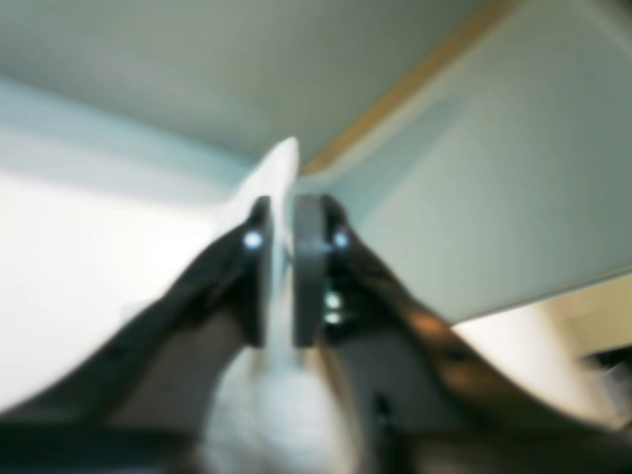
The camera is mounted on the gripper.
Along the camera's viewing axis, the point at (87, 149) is 40.4cm out.
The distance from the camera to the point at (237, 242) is 9.3cm.
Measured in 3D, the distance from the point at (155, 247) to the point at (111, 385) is 38.2cm.
